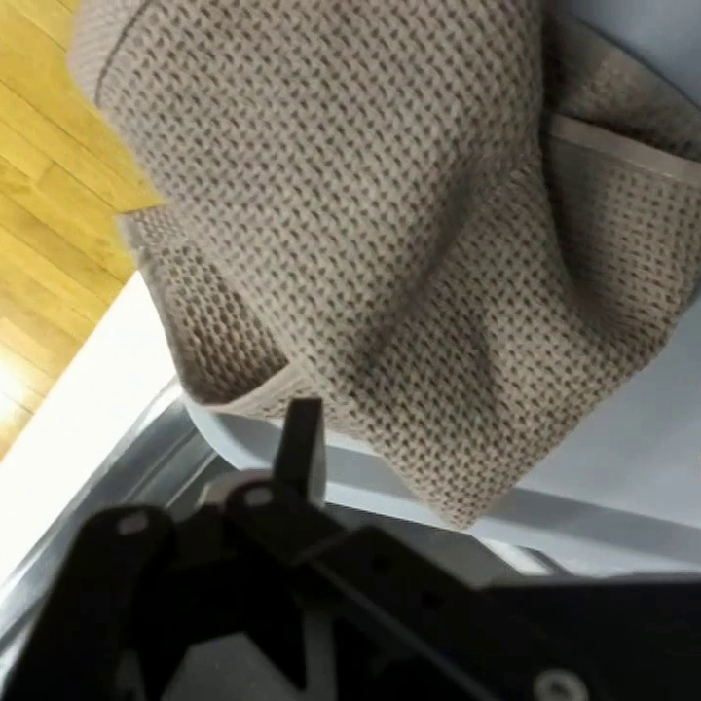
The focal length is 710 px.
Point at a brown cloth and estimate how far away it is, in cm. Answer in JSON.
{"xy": [442, 181], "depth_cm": 19.7}
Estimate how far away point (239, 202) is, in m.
0.204
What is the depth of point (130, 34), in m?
0.202
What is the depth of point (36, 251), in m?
1.258
